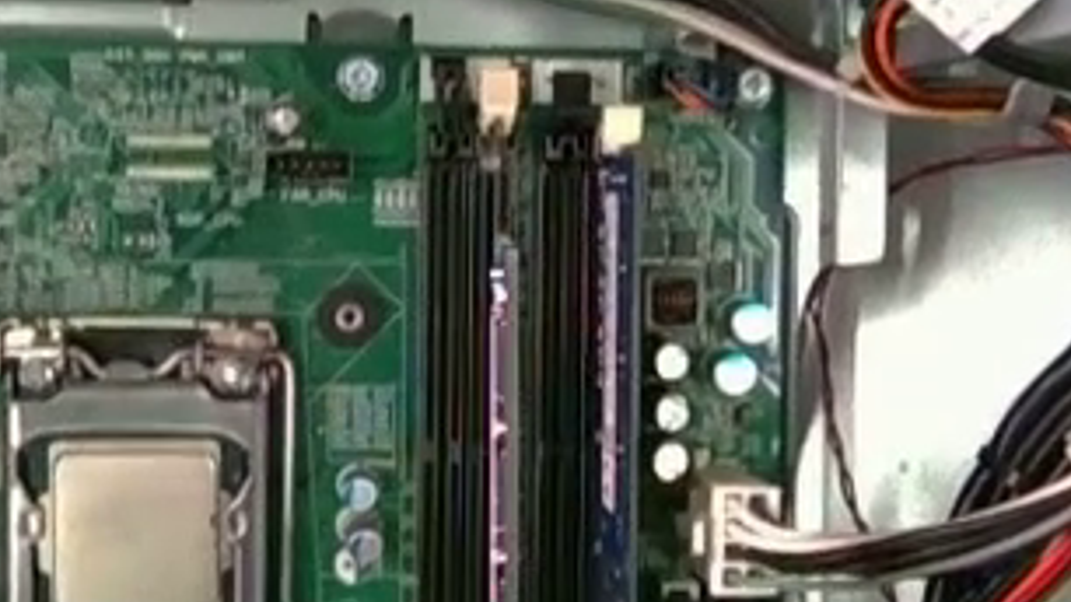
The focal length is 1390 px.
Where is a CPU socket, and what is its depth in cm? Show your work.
Position in the image: (148, 428)
Edges: (12, 516), (267, 516)
Apparent size = 267 − 12 = 255 px
True size ≈ 4.5 cm
Depth = focal length × true size / apparent size = 1390 × 4.5 / 255 = 24.5 cm
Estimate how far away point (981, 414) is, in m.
0.275
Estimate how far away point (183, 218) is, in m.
0.250
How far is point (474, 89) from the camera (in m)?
0.252
